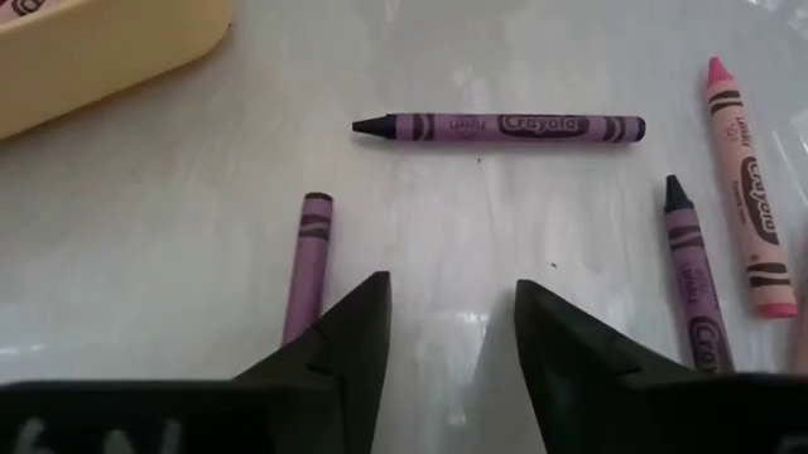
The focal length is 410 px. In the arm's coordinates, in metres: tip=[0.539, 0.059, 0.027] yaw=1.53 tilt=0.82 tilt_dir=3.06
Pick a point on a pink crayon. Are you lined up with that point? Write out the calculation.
Pink crayon: at (766, 275)
Spot straight below the gripper: (446, 297)
Error right in the image ≈ 0.086 m
Error up in the image ≈ 0.005 m
Image right, in the arm's axes = (cos(yaw), sin(yaw)) = (cos(1.53), sin(1.53)) = (0.041, 0.999)
Image up, in the arm's axes = (-sin(yaw), cos(yaw)) = (-0.999, 0.041)
Move = error right · image right + error up · image up = 0.086 · (0.041, 0.999) + 0.005 · (-0.999, 0.041) = (-0.001, 0.086) m
Target = tip + move = (0.539, 0.059) + (-0.001, 0.086) = (0.538, 0.145) m
Length of the move = √((-0.001)² + 0.086²) = 0.086 m
Lined up (within 0.02 m)? 0.086 ≥ 0.02, so no
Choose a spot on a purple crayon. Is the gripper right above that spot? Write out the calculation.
Purple crayon: at (402, 126)
Spot straight below the gripper: (446, 297)
Error right in the image ≈ -0.013 m
Error up in the image ≈ 0.049 m
Image right, in the arm's axes = (cos(yaw), sin(yaw)) = (cos(1.53), sin(1.53)) = (0.041, 0.999)
Image up, in the arm's axes = (-sin(yaw), cos(yaw)) = (-0.999, 0.041)
Move = error right · image right + error up · image up = -0.013 · (0.041, 0.999) + 0.049 · (-0.999, 0.041) = (-0.049, -0.011) m
Target = tip + move = (0.539, 0.059) + (-0.049, -0.011) = (0.490, 0.048) m
Length of the move = √((-0.049)² + (-0.011)²) = 0.050 m
Lined up (within 0.02 m)? 0.050 ≥ 0.02, so no
